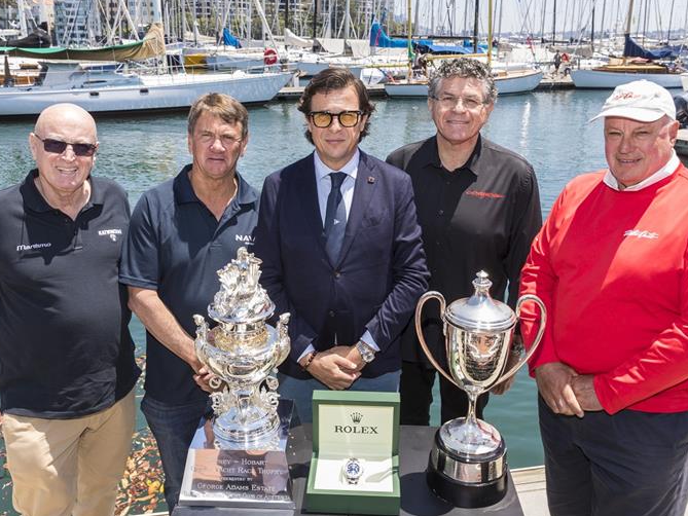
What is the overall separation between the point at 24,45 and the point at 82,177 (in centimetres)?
2637

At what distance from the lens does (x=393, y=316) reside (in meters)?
2.37

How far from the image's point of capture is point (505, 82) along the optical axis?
113 ft

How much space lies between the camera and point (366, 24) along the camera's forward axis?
59.1m

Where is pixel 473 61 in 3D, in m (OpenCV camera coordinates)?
(0.55, -0.83, 2.63)

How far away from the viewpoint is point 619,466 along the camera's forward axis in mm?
2052

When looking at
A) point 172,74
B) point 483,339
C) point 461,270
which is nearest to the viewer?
point 483,339

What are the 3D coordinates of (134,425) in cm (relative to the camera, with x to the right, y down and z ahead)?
(-93, 74, 282)

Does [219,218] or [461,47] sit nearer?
[219,218]

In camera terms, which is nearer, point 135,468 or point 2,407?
point 2,407

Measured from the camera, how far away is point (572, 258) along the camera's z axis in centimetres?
214

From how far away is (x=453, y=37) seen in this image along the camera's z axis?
42.2 meters

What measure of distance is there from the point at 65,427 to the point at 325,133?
153cm

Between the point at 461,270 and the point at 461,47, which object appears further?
the point at 461,47

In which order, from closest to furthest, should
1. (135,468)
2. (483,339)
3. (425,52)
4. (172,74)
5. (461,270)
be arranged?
(483,339), (461,270), (135,468), (172,74), (425,52)

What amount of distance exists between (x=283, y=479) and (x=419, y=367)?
1278 mm

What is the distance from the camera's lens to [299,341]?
7.88 feet

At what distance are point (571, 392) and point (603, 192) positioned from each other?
70 centimetres

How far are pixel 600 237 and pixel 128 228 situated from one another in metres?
1.77

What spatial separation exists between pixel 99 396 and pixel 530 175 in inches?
78.4

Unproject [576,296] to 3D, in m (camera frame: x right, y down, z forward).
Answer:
(0.79, 0.13, 2.11)

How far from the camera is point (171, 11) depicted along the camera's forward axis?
46755 mm

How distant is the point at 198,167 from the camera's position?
8.24ft
